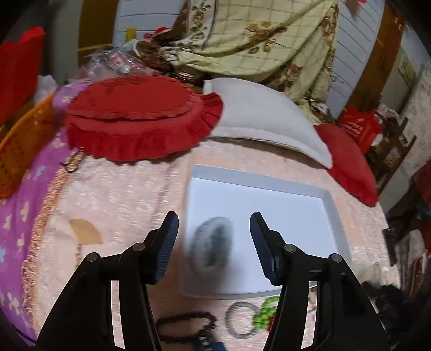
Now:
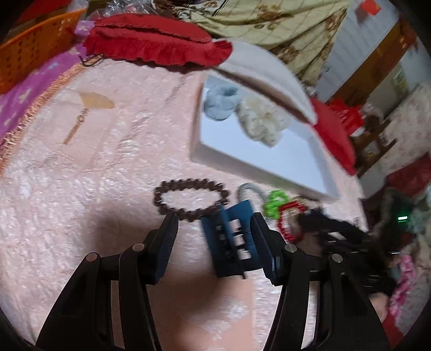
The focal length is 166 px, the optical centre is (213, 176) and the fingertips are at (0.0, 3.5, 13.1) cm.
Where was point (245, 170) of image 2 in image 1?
[236, 295]
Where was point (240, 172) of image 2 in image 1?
[230, 297]
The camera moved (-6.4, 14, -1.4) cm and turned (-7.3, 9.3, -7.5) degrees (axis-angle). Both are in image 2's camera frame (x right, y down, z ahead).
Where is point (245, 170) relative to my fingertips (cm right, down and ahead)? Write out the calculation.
Match in image 1: (236, 295)
Lens distortion: too large to triangulate
Depth by eye ≈ 20.7 cm
Right of the camera = (x - centre x) × depth / focal length = (245 - 213) × 20.7 / 166 = 4.0 cm
Down from the camera = (y - centre y) × depth / focal length = (170 - 176) × 20.7 / 166 = -0.7 cm
From the fingertips = (right, down, depth) - fingertips = (4.0, -0.7, 20.7) - (0.0, 3.5, 13.1) = (4.0, -4.2, 7.6) cm
Between the fingers? no
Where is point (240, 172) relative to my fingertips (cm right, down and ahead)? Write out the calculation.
Match in image 1: (230, 297)
Lens distortion: too large to triangulate
Depth by eye ≈ 21.0 cm
Right of the camera = (x - centre x) × depth / focal length = (240 - 213) × 21.0 / 166 = 3.4 cm
Down from the camera = (y - centre y) × depth / focal length = (172 - 176) × 21.0 / 166 = -0.5 cm
From the fingertips = (right, down, depth) - fingertips = (3.4, -0.5, 21.0) - (0.0, 3.5, 13.1) = (3.4, -4.0, 7.9) cm
Between the fingers? no
